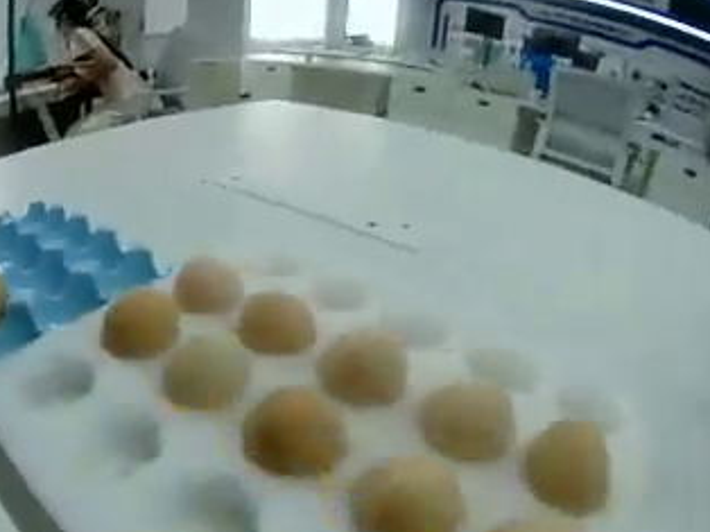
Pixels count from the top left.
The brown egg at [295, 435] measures 0.039 meters across.
